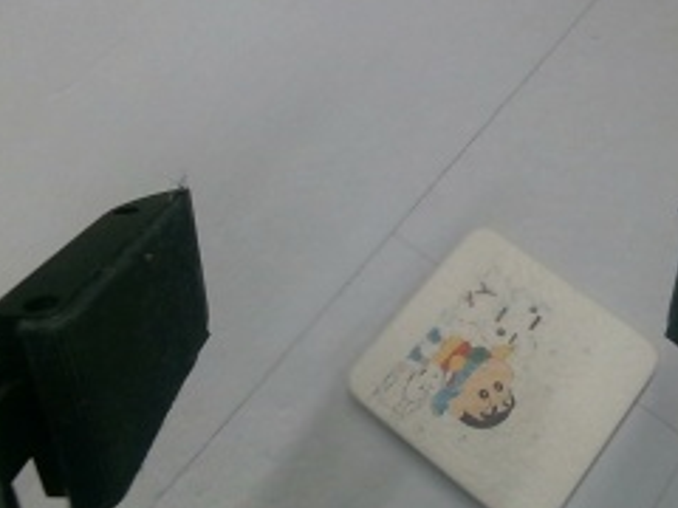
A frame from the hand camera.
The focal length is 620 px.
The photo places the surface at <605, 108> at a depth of 7.0 in.
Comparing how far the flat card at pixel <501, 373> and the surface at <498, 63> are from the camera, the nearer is the flat card at pixel <501, 373>.
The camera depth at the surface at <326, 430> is 5.8 in.
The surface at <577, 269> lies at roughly 6.2 in from the camera.
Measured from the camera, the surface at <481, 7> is 7.8 in away.
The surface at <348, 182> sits 6.9 in from the camera.
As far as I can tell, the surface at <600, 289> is 6.1 in from the camera.
